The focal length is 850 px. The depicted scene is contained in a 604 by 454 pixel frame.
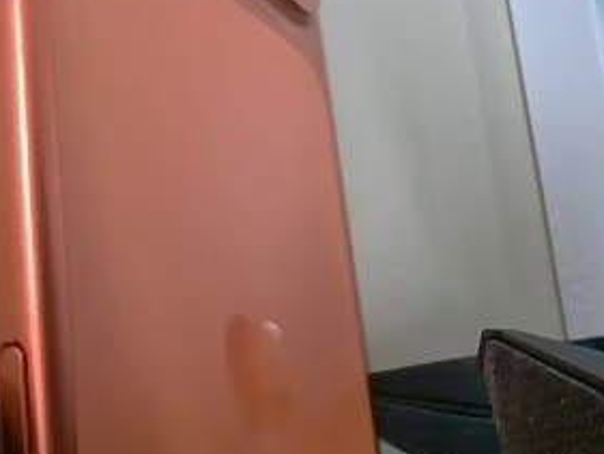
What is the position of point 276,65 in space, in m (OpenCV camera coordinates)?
(-0.005, -0.027, 0.146)

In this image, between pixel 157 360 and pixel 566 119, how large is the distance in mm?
180

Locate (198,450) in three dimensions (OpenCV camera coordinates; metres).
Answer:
(-0.013, 0.028, 0.102)

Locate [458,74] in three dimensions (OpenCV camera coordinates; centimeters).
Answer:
(3.9, -3.9, 22.7)

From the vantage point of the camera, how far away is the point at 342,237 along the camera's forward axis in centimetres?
15.5

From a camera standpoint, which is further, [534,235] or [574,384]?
[534,235]

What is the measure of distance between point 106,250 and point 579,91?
0.611 ft

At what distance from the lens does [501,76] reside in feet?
0.807

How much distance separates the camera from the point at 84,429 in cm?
8.3

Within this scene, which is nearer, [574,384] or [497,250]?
[574,384]

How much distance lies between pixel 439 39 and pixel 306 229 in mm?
98

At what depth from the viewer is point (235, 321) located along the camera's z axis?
0.385 feet

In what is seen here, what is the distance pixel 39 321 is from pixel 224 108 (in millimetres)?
57

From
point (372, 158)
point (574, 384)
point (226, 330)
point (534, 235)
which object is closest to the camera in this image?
point (574, 384)

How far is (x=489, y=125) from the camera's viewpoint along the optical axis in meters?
0.233

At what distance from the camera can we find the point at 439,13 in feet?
0.743

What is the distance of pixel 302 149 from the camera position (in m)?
0.148

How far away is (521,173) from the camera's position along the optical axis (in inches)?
9.49

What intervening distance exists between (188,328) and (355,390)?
5.1 centimetres

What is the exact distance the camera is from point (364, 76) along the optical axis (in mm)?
191

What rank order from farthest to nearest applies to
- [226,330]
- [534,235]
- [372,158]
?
[534,235], [372,158], [226,330]

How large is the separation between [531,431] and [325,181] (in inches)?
2.76

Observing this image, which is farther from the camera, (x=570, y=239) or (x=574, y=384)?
(x=570, y=239)
